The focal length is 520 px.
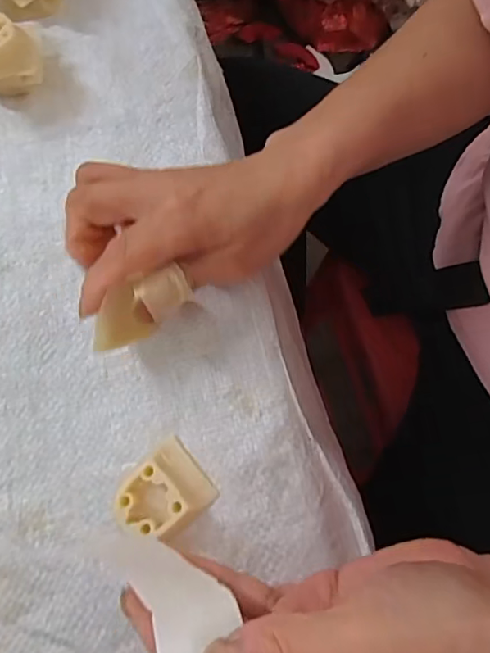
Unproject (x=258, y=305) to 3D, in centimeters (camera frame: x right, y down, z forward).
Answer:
(1.0, -1.5, 29.4)

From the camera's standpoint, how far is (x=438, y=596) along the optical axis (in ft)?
0.605

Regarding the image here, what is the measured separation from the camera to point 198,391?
289 millimetres

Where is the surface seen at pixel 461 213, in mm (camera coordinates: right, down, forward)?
(172, -91, 387)

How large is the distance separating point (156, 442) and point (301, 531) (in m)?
0.084

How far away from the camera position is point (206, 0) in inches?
43.84

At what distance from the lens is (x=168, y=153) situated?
32.2cm

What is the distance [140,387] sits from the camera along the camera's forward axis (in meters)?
0.292

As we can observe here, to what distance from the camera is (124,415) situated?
0.291 meters

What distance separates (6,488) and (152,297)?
12.6cm

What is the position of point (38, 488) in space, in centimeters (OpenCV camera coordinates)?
(-10.1, 7.7, 28.8)

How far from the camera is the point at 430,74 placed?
27.1 centimetres

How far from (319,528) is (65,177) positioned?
9.78 inches

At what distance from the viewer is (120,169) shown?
26.9 cm

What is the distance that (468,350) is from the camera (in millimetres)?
376

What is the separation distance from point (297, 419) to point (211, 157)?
166 mm
